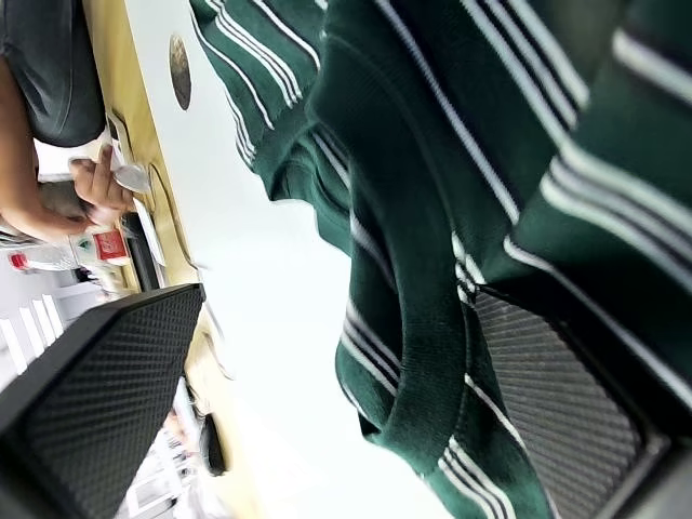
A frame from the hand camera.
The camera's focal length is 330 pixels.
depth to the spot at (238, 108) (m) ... 0.18
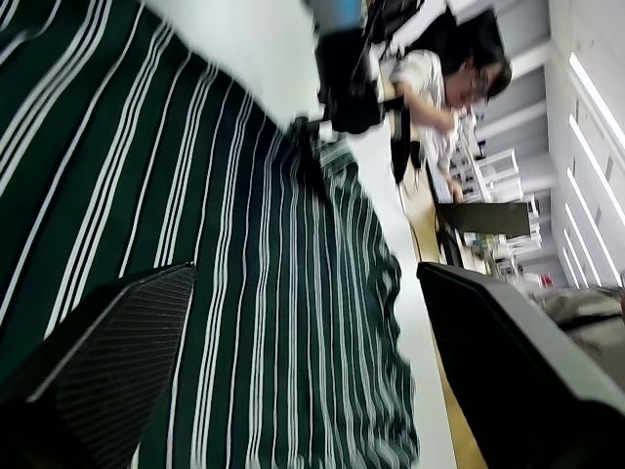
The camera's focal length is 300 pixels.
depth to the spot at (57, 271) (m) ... 0.13
